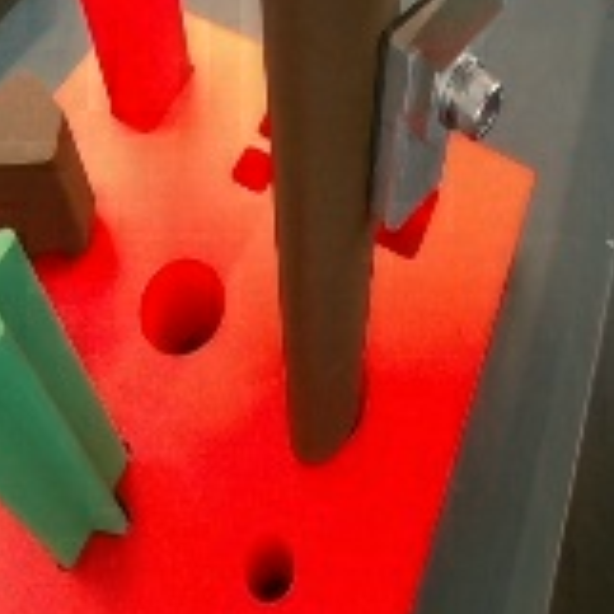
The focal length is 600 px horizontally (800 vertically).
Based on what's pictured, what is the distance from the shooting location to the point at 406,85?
10.8 cm

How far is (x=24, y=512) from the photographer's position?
0.566ft

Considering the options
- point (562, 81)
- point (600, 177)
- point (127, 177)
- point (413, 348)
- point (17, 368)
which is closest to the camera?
point (17, 368)

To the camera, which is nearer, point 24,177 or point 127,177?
point 24,177

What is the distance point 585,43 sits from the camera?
38.4 cm

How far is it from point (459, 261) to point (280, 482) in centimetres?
10.4

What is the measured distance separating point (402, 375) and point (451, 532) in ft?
0.206

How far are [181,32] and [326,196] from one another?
18.1 centimetres

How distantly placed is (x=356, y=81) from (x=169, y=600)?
147 millimetres

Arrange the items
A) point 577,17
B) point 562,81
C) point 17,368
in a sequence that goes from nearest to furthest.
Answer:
point 17,368
point 562,81
point 577,17

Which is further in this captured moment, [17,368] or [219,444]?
[219,444]

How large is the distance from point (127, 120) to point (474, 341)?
17.9 cm

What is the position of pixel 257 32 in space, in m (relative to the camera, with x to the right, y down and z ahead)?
(-0.033, -0.138, 0.393)

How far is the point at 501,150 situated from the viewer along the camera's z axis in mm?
346

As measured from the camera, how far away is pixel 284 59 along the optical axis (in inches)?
4.66

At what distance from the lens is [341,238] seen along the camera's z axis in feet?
0.467

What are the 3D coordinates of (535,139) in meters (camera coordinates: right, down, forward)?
(0.137, -0.075, 0.350)

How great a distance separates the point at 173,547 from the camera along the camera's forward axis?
0.687 ft

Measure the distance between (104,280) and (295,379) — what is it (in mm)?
113

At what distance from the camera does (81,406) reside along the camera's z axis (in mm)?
180

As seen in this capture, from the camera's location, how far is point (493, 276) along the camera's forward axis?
0.826ft

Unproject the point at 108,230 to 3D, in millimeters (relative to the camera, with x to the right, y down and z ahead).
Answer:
(-87, -25, 264)

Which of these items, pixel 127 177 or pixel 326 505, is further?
pixel 127 177
